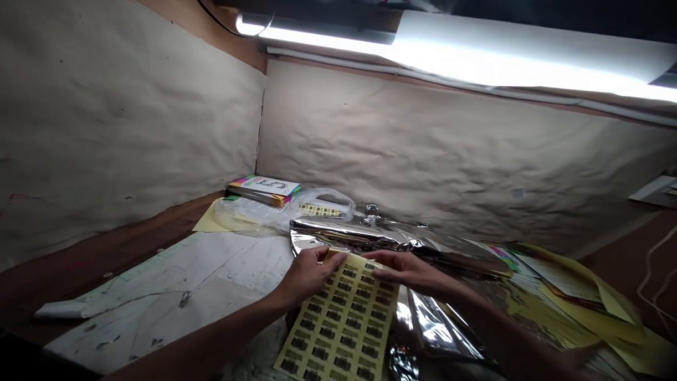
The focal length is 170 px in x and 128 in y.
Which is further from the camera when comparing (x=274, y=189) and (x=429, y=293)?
(x=274, y=189)

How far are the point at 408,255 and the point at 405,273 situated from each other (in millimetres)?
48

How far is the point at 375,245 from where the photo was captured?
0.496m

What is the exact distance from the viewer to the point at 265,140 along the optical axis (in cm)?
60.6

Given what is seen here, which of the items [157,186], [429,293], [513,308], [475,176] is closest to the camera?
[429,293]

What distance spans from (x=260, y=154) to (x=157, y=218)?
39.7cm

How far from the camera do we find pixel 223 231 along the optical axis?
419 millimetres

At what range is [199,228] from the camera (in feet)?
1.328

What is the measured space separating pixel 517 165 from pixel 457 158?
15.3 centimetres

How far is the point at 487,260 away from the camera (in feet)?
1.782

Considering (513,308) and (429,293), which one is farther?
(513,308)

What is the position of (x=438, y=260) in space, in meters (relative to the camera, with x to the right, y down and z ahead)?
(0.261, 0.246, 0.481)

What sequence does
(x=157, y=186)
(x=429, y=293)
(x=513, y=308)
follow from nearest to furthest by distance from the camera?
(x=429, y=293)
(x=157, y=186)
(x=513, y=308)

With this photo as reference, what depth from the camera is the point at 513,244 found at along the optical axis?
669mm

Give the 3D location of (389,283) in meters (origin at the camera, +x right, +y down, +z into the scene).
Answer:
(0.083, 0.205, 0.295)

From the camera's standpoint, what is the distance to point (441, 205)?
2.069 ft

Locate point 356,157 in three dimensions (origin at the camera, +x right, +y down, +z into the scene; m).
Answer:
(0.055, -0.144, 0.581)

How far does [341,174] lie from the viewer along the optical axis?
2.047ft

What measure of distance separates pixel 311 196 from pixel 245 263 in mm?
337

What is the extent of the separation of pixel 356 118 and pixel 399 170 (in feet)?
0.832

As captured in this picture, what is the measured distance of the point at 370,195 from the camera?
65.4 centimetres

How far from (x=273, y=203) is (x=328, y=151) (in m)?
0.291
